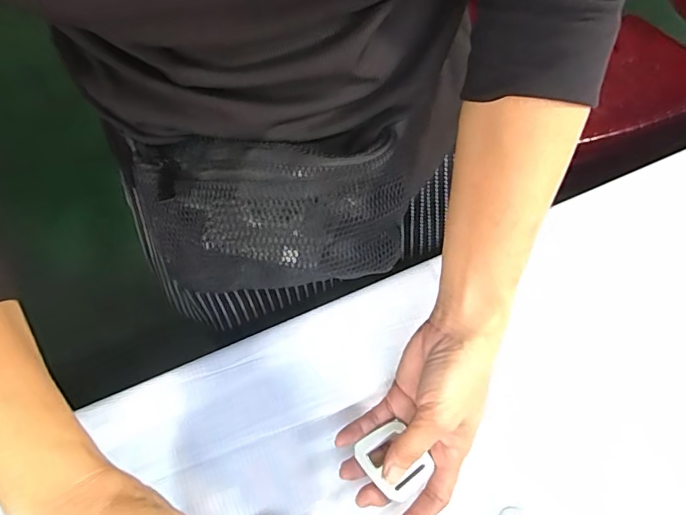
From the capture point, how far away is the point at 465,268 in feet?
0.973

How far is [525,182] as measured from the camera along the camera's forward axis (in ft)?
0.902

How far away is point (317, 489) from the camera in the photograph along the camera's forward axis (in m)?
0.347

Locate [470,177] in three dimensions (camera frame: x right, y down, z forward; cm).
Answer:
(7.8, -4.9, 29.5)

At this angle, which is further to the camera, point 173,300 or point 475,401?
point 173,300

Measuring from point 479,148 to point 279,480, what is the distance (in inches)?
10.61

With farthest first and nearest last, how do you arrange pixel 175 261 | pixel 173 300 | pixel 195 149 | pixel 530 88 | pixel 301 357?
pixel 173 300, pixel 301 357, pixel 175 261, pixel 195 149, pixel 530 88

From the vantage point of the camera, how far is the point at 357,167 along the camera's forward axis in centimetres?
29.8

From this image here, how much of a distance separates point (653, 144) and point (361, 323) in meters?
0.946

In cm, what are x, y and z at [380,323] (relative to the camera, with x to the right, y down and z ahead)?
(3.2, 5.5, 40.6)

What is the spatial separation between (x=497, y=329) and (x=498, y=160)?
3.97 inches

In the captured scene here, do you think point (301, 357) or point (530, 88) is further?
point (301, 357)

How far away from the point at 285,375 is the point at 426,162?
0.656 feet

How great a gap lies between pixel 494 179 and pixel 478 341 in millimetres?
97

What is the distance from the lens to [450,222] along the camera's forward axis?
308mm

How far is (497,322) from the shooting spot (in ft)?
0.952

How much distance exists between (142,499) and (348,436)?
12.8 cm

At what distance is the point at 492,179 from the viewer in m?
0.283

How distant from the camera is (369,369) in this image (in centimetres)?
38.6

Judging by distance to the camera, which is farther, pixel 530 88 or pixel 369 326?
pixel 369 326

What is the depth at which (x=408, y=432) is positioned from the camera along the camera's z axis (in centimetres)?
29.0

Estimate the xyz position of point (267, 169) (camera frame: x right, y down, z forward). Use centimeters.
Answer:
(-4.4, -5.1, 29.0)

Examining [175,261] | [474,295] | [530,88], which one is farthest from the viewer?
[175,261]
